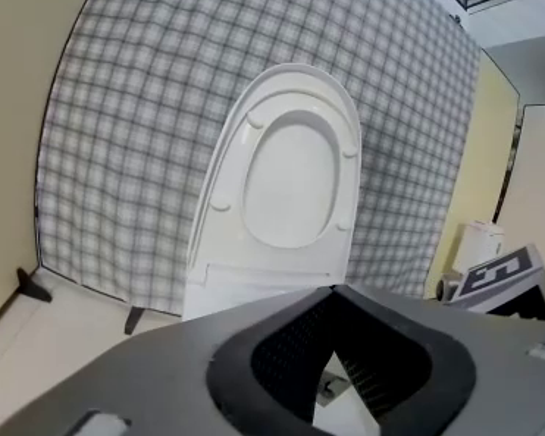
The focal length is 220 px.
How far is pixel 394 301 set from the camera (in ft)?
0.282

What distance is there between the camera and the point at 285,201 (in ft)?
1.758

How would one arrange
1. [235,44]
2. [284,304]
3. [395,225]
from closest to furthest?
1. [284,304]
2. [235,44]
3. [395,225]

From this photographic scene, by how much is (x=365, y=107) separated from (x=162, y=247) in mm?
896

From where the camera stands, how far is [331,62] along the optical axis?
62.9 centimetres

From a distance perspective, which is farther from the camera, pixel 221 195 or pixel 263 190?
pixel 263 190

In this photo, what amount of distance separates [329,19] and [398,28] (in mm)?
350

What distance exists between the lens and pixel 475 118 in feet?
2.820

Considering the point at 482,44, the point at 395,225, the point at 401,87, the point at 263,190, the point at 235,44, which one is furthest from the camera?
the point at 482,44

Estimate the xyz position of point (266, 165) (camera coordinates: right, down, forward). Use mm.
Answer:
(-16, -124, 519)

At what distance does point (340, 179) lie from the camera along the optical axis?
0.518 meters

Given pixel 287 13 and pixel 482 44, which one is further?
pixel 482 44

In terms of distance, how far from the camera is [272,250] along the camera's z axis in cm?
50.7

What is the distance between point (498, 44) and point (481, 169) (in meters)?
1.548

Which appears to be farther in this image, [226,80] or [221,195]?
[226,80]

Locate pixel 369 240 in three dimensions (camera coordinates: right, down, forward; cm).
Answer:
(42.4, 11.0, 93.4)

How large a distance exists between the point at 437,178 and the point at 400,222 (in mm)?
321

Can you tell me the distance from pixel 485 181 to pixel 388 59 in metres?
1.117

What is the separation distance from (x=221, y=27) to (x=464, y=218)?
1631mm

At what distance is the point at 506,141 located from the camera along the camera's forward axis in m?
0.988

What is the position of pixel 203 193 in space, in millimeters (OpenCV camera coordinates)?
(-141, -48, 453)

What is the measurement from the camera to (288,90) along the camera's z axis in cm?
44.1

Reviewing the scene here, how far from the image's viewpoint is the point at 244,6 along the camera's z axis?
535mm
